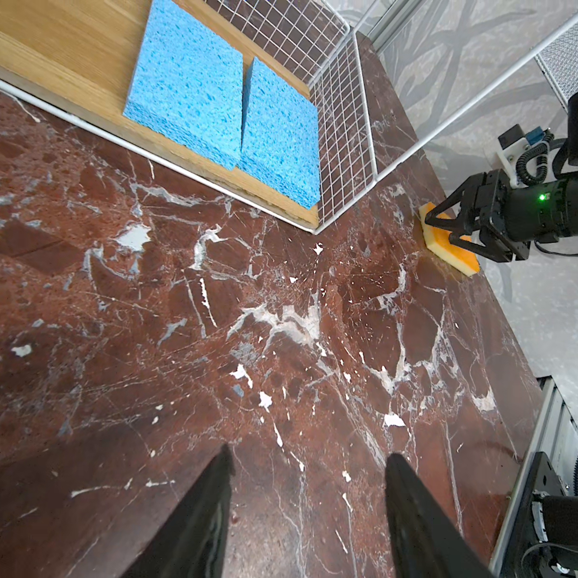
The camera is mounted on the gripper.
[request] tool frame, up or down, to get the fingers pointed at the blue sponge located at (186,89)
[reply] Up
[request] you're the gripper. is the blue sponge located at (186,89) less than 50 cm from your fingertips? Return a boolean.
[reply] True
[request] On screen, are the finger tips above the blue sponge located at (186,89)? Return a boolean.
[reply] False
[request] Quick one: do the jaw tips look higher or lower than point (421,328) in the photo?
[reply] Lower
